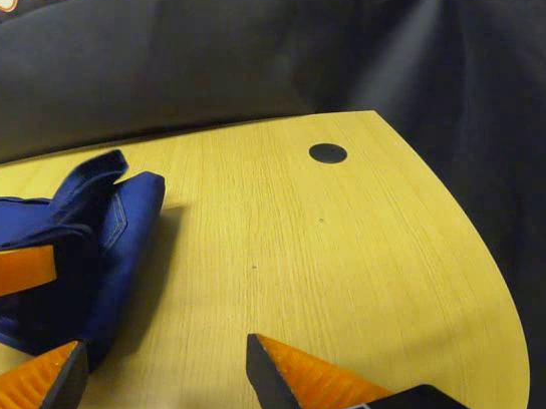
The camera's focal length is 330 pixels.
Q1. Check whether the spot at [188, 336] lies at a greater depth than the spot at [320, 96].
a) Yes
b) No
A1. b) No

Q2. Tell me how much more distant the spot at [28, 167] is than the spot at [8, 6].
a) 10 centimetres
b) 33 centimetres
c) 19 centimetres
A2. c) 19 centimetres

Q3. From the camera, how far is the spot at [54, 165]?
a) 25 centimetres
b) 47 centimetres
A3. b) 47 centimetres

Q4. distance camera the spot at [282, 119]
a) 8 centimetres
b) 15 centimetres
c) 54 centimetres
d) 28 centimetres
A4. c) 54 centimetres

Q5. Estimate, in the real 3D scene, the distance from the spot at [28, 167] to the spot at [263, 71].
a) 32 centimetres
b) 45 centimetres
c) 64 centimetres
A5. b) 45 centimetres

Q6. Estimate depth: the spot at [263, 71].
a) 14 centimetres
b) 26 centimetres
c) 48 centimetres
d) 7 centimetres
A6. c) 48 centimetres

